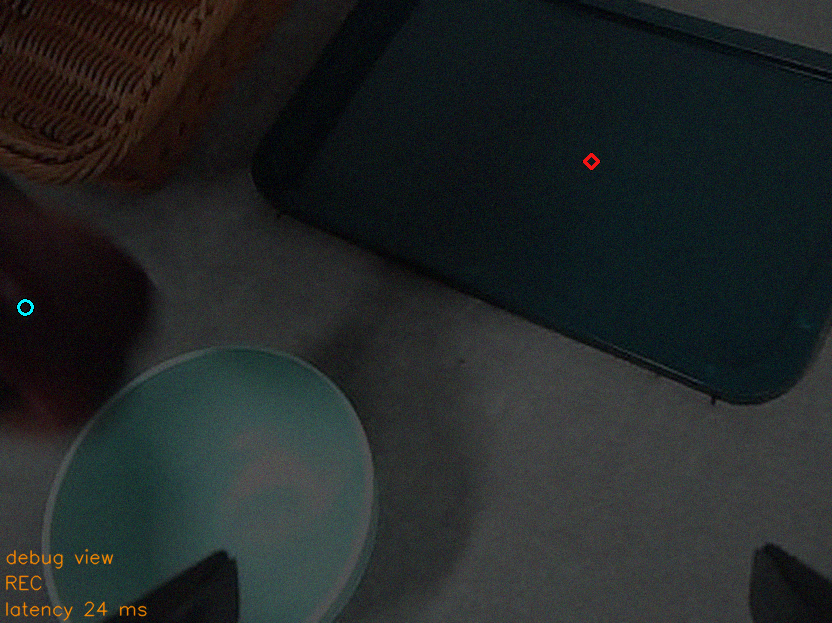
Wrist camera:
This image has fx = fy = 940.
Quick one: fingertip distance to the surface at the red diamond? about 31.5 cm
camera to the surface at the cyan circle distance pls about 21.6 cm
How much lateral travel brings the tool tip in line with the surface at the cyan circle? left: 10.8 cm
